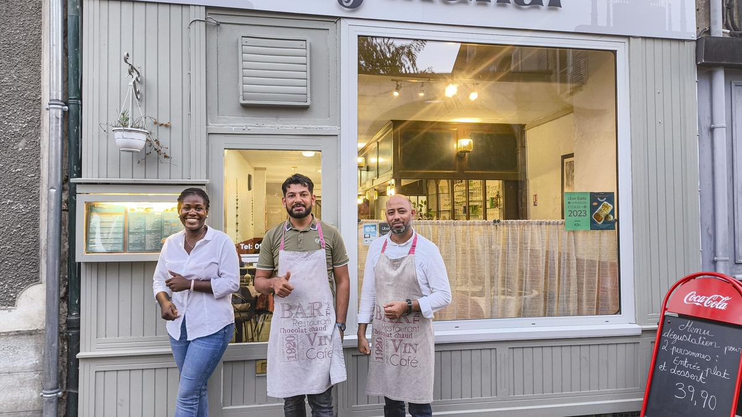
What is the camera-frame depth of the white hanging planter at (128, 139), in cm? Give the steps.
Edge pixels: (112, 132), (148, 132)
Physical size across the view ≈ 26.1 cm
Size in the image = 148 − 112 = 36 px
Focal length ≈ 430 px
Distance from the camera = focal length × physical size / size in the image = 430 × 26.1 / 36 = 311.8 cm
